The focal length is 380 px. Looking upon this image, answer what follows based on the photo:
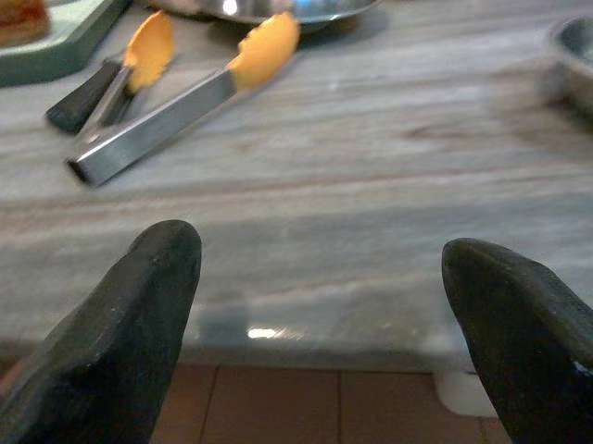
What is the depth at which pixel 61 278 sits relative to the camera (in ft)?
0.448

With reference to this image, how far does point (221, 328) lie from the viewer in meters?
0.121

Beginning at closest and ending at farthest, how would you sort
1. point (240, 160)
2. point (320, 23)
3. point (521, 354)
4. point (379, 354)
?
point (521, 354) → point (379, 354) → point (240, 160) → point (320, 23)

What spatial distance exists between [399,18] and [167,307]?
1.089 ft

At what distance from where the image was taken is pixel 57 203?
16.5cm

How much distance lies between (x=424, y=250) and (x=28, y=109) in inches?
9.92

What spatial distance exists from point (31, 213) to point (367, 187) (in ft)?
0.483

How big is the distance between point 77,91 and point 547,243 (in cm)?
24.5

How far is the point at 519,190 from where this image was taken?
15.6 centimetres

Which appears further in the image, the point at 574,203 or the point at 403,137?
the point at 403,137

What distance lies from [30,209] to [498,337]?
184mm

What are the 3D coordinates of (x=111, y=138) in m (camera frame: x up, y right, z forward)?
(0.036, -0.082, 0.163)

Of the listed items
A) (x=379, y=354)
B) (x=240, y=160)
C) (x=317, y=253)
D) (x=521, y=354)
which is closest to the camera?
(x=521, y=354)

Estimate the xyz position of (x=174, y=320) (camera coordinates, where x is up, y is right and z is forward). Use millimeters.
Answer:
(-21, -27, 80)

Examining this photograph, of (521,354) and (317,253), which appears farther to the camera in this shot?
(317,253)

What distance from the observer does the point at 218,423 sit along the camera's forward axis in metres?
0.778

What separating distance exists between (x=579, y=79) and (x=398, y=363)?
181 mm

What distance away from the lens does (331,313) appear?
4.83 inches

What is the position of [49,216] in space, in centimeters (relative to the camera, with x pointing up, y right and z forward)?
(0.2, -10.7, 16.0)

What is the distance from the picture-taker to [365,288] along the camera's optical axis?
12.8 centimetres

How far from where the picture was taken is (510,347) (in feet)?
0.237

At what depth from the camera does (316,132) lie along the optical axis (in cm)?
19.6

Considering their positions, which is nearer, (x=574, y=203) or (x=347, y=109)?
(x=574, y=203)
